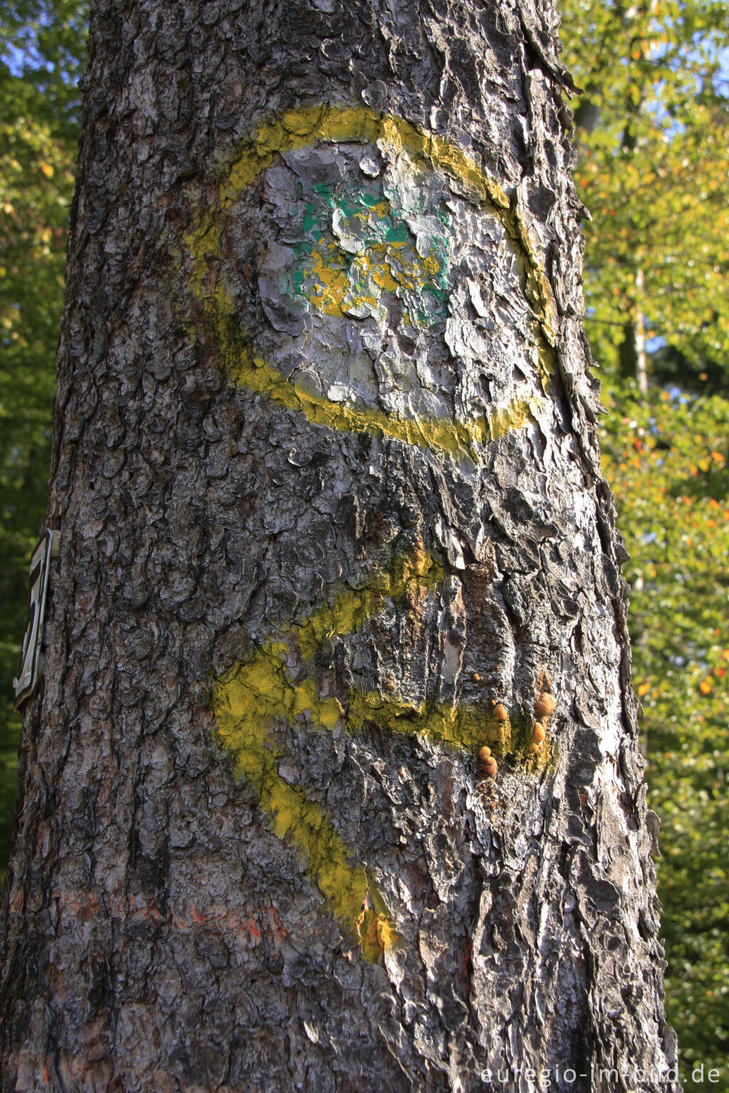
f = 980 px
* **the metal tag on trunk at pixel <35, 617> ↔ the surface at <490, 94> distance (centimeters):** 43
* **the surface at <440, 294> ↔ the surface at <278, 314> distance (centimeters):** 10
* **distance camera to the metal tag on trunk (centimeters):** 61
* **the surface at <473, 370> depth (from camera) (centimeters):** 57
* **distance camera to the surface at <440, 294> (centimeters):** 57
* **lens-to-surface at <278, 314> distance (centimeters):** 56
* **the surface at <490, 94> distance to camera (centimeters):** 60
